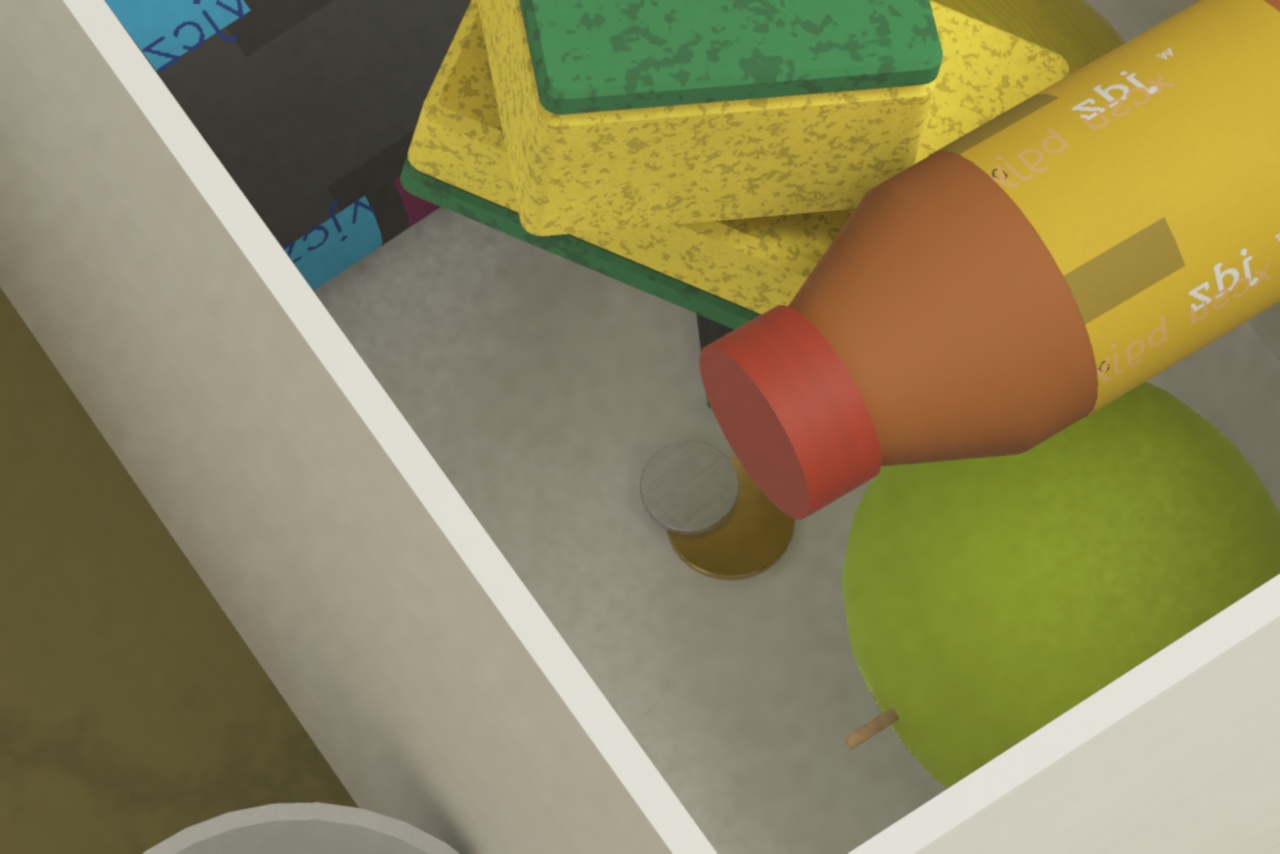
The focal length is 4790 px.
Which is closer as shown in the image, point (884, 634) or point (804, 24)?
point (804, 24)

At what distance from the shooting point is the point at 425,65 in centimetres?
87.3

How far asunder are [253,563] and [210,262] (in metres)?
0.132

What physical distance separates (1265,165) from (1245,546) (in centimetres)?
12.1

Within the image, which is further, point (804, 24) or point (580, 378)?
point (580, 378)

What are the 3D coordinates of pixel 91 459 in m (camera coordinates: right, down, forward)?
(-0.105, 0.006, 0.918)

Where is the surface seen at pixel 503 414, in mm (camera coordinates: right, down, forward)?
(-26, -2, 918)

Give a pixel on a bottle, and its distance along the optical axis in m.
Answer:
(1024, 268), 0.711 m

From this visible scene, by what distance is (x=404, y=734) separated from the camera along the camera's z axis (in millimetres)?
796

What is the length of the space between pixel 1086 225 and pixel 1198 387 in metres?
0.210

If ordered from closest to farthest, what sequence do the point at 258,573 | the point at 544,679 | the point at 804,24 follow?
1. the point at 544,679
2. the point at 804,24
3. the point at 258,573

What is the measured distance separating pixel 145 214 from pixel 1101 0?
0.231 m

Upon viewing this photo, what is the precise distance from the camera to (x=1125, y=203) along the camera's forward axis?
716mm

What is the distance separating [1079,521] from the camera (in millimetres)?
817

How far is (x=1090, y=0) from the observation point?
0.906 metres

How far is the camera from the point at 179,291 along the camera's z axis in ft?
2.478

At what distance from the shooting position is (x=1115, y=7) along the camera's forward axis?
0.897m

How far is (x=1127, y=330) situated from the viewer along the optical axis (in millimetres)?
719
